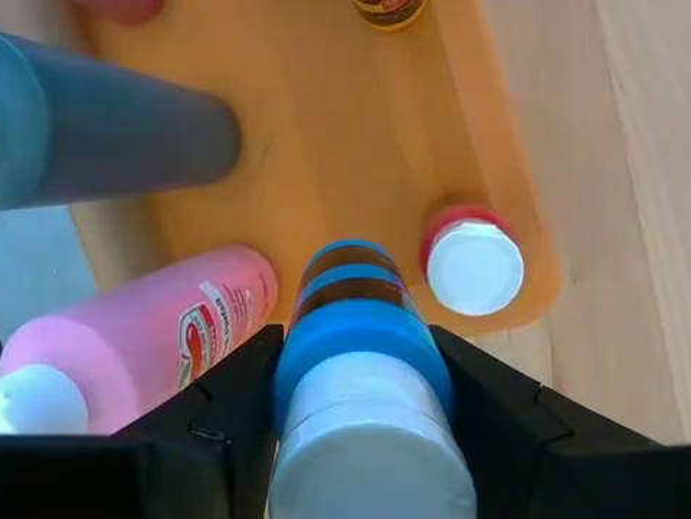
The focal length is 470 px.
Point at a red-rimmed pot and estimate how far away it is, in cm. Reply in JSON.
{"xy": [472, 267], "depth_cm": 13.5}
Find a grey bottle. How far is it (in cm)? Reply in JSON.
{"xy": [71, 130], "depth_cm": 13.3}
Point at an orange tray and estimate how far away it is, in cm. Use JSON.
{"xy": [331, 130], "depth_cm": 23.5}
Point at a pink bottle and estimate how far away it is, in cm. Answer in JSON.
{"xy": [153, 339], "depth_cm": 14.5}
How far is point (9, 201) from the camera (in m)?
0.128
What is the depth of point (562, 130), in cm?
20.9
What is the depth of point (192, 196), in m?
0.263
